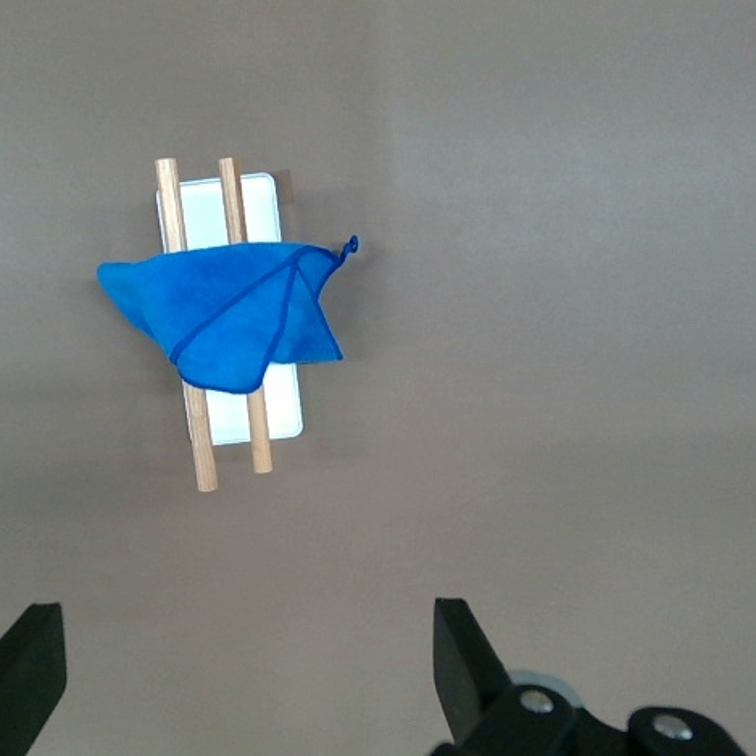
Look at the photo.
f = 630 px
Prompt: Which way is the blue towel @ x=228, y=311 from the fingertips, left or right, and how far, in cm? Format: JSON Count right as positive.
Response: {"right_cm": -3.5}

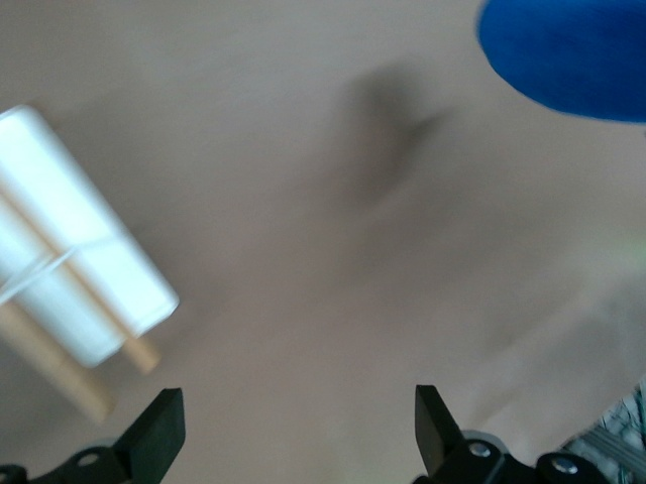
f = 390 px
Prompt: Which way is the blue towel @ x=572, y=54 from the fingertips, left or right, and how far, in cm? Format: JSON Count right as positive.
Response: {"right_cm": 20.4}

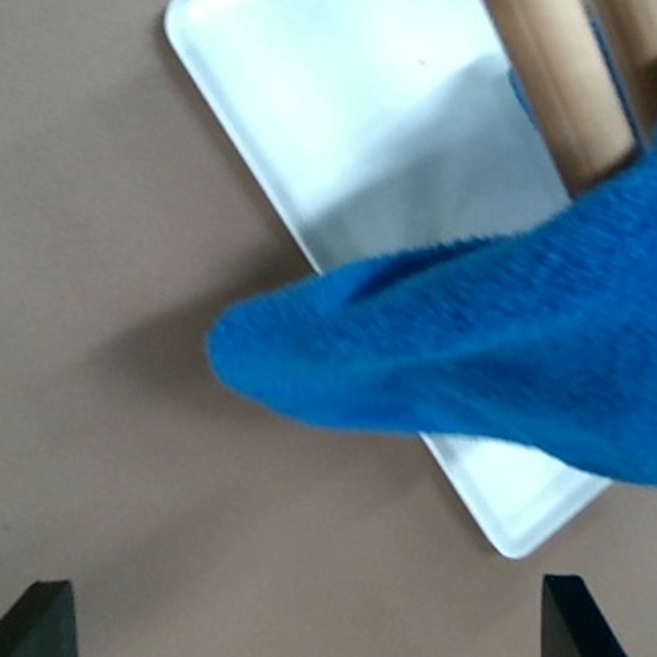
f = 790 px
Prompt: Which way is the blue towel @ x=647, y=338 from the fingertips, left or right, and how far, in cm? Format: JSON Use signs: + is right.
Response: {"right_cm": 6.1}

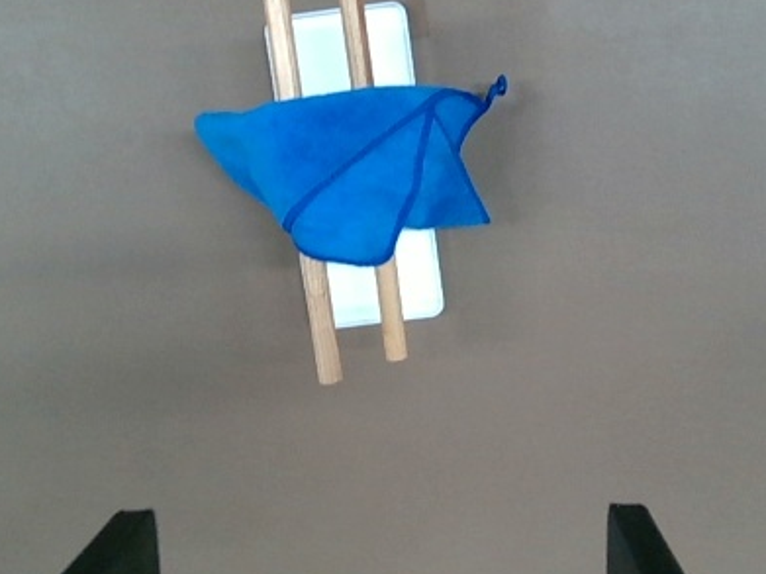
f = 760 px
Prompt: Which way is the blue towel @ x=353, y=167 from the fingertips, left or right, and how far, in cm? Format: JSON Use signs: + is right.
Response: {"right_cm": -3.8}

